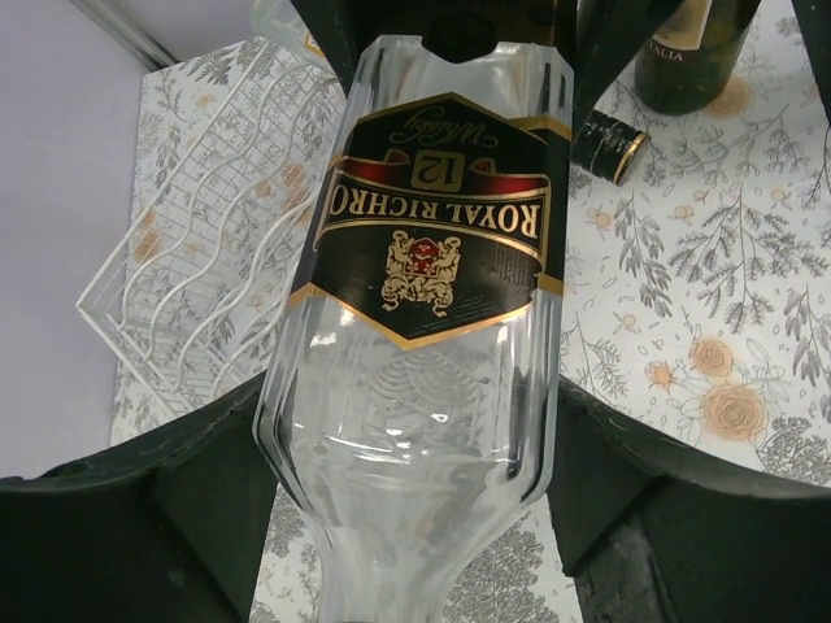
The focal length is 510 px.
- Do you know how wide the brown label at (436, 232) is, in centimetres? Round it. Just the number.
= 6
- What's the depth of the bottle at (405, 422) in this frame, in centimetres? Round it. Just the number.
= 11
